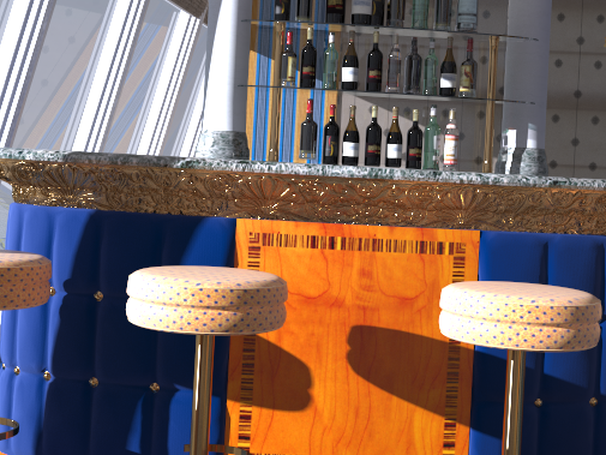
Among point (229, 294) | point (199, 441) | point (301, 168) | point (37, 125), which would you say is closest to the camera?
point (229, 294)

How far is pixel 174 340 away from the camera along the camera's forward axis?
3.04 meters

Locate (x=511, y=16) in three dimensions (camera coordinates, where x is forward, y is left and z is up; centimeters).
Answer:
(440, -87, 88)

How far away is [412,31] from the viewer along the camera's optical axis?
4215mm

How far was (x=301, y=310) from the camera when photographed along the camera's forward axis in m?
3.04

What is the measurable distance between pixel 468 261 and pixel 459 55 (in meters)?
1.55

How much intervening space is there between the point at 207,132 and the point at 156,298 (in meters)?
1.89

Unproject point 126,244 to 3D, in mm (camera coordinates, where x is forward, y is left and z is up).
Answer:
(3053, 503, -47)

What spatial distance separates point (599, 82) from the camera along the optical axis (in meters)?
9.34

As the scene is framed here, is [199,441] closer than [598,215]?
Yes

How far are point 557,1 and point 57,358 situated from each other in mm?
7307

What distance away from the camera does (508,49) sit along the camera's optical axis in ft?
14.5

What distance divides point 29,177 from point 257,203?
2.23 ft

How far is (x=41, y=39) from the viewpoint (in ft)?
17.2

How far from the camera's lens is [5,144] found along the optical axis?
529 centimetres

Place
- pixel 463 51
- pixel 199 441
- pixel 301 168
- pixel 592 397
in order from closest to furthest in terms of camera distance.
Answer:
pixel 199 441 < pixel 301 168 < pixel 592 397 < pixel 463 51

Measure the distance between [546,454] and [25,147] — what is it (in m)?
25.2

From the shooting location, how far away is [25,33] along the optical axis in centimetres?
522

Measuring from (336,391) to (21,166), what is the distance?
3.66 ft

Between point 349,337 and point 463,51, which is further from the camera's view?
point 463,51

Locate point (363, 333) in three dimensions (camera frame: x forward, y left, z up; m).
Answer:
(3.04, -0.17, -0.30)

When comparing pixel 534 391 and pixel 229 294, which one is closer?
pixel 229 294

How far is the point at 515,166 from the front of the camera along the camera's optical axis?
437cm
